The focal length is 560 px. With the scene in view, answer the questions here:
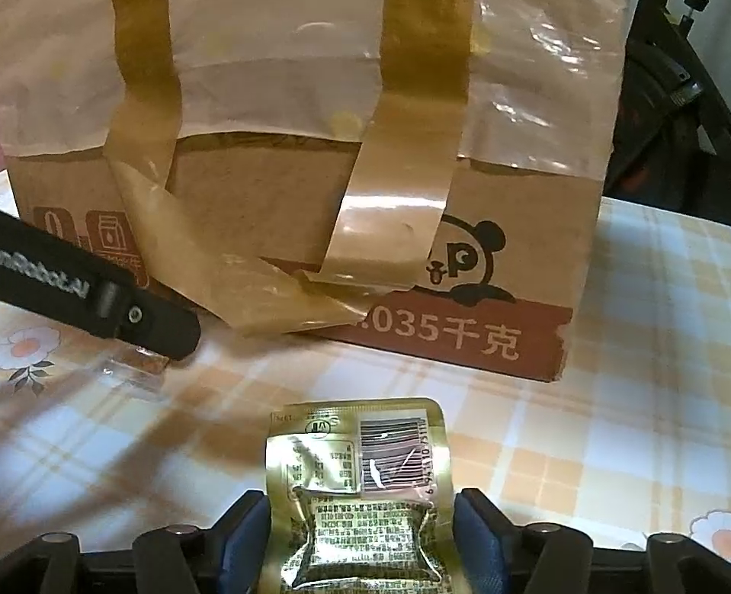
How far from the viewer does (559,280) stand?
189mm

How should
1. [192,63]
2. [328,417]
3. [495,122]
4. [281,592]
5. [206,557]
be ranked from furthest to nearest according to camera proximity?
[192,63] → [495,122] → [328,417] → [281,592] → [206,557]

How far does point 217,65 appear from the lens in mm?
187

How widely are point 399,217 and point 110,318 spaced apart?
0.084 m

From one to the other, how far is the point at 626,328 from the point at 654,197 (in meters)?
1.068

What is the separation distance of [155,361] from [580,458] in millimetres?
173

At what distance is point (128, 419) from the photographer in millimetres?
199

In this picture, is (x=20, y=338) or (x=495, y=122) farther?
(x=20, y=338)

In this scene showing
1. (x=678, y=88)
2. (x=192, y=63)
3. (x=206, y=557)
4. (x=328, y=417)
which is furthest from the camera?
(x=678, y=88)

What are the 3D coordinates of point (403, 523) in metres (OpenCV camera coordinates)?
(0.009, 0.052, 0.125)

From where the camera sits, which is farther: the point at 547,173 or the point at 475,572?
the point at 547,173

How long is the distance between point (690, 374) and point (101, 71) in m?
0.277

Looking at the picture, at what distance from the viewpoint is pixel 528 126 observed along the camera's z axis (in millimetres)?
166

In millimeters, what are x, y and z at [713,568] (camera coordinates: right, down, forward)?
(54, 40, 68)

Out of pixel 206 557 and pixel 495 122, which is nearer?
pixel 206 557

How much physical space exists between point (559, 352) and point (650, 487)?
6.2 cm

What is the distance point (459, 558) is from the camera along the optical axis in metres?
0.118

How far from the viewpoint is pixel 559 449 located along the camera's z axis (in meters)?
0.181

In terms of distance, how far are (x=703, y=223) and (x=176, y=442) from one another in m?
0.390

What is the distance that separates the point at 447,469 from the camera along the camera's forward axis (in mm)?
135

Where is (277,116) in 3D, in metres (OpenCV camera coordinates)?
(-0.030, -0.064, 0.190)

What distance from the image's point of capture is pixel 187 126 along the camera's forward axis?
20.4 cm

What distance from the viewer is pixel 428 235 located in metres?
0.161
